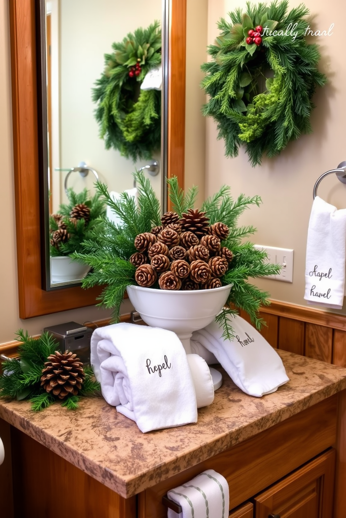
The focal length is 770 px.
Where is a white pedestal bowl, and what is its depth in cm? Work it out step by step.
Pixel: (180, 311)
Edges: (128, 293), (211, 321)
Apparent span = √((211 - 128)² + (321 - 293)²) = 88 px
Actual span ≈ 20.2 cm
Depth = focal length × actual span / apparent span = 770 × 20.2 / 88 = 176.8 cm
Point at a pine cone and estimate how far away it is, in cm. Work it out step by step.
Pixel: (62, 374)
Edges: (58, 398), (67, 351)
Apparent span = √((67 - 58)² + (398 - 351)²) = 48 px
Actual span ≈ 10.9 cm
Depth = focal length × actual span / apparent span = 770 × 10.9 / 48 = 174.9 cm
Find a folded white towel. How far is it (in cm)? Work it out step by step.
Pixel: (144, 375)
Edges: (100, 327), (188, 422)
Apparent span = √((188 - 100)² + (422 - 327)²) = 129 px
Actual span ≈ 28.4 cm
Depth = focal length × actual span / apparent span = 770 × 28.4 / 129 = 169.5 cm
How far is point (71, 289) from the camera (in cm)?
201.6
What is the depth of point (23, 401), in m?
1.778
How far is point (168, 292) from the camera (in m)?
1.730
